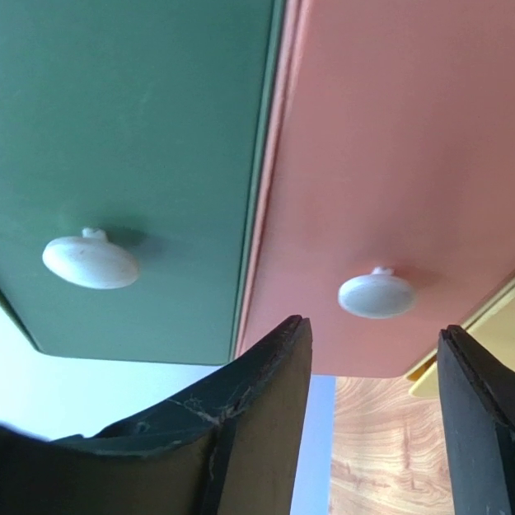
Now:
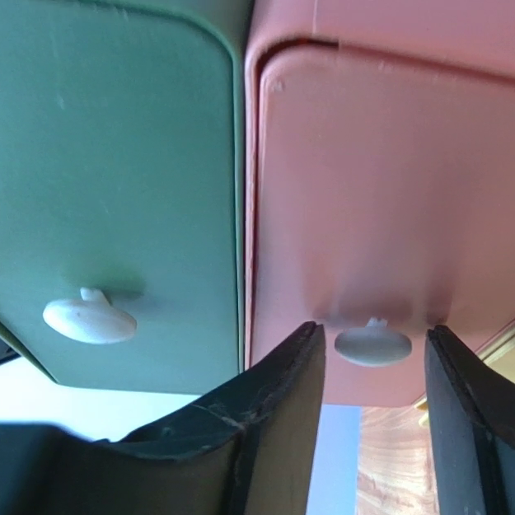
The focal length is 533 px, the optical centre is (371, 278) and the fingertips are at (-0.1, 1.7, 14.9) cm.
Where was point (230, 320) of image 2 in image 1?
[233, 267]
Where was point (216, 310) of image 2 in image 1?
[220, 254]
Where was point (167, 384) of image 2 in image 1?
[158, 351]
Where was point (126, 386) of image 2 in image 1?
[114, 355]
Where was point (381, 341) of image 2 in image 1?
[386, 290]
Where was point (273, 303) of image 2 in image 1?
[280, 249]
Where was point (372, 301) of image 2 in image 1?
[378, 248]
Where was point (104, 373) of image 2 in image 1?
[92, 337]
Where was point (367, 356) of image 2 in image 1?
[369, 306]
